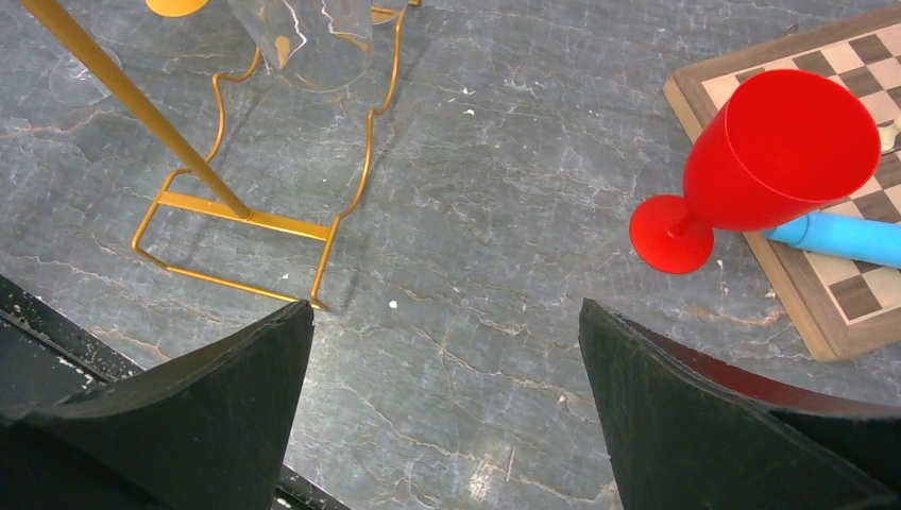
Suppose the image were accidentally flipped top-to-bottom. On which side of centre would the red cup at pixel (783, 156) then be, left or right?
right
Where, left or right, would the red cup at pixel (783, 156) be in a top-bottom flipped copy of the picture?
right
